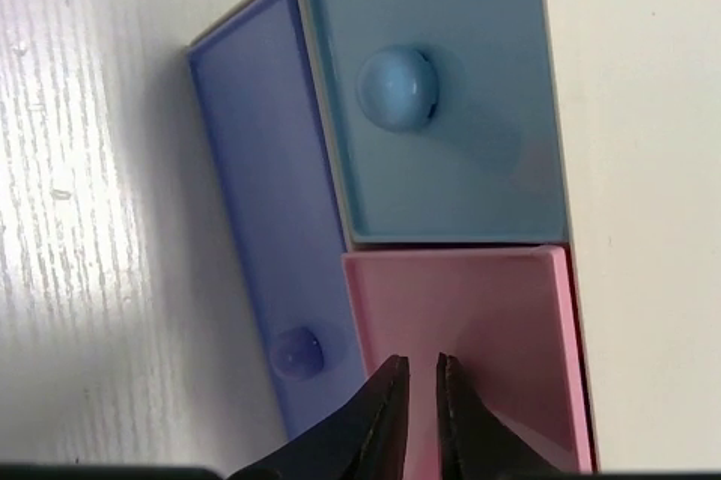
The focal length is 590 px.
The lateral move that lines the hand up with the pink drawer @ (494,307) is 1.7cm right.
The remaining forward travel before the fingers are even with the blue drawer @ (426,24) is 4.8cm.
